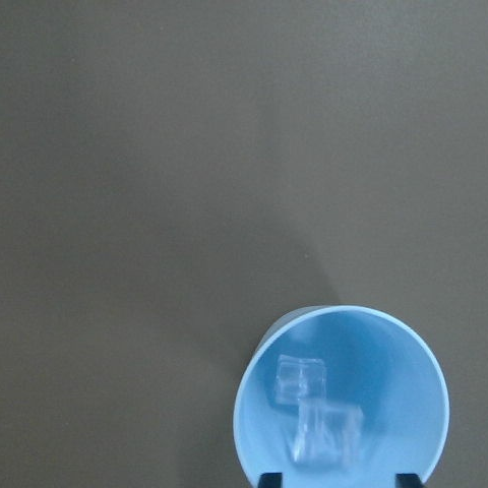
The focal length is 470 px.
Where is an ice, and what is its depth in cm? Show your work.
Location: (300, 380)
Edges: (276, 380), (325, 380)
Apparent size = 325 − 276 = 49 px
Actual size ≈ 2.5 cm
Depth = focal length × actual size ÷ apparent size = 470 × 2.5 ÷ 49 = 24.0 cm
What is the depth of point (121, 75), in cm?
23.3
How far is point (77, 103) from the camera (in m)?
0.23
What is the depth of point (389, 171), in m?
0.25
